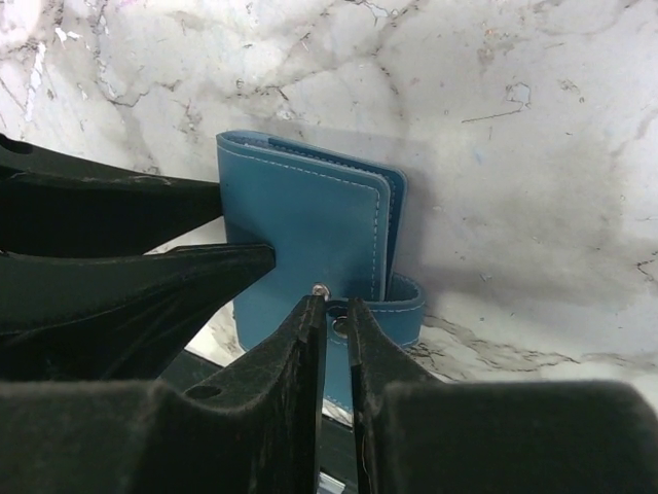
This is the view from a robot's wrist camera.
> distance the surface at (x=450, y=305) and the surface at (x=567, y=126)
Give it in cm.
Taking depth into account, the surface at (x=450, y=305) and the surface at (x=567, y=126) are 7.3 centimetres apart.
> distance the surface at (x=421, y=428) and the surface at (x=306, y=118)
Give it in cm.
Taking depth into account, the surface at (x=421, y=428) and the surface at (x=306, y=118) are 14.4 centimetres apart.
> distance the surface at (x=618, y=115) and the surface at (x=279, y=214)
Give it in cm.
Taking depth into account, the surface at (x=618, y=115) and the surface at (x=279, y=214) are 11.0 centimetres apart.
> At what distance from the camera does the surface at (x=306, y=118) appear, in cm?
The z-distance from the camera to the surface at (x=306, y=118) is 16.2 centimetres.
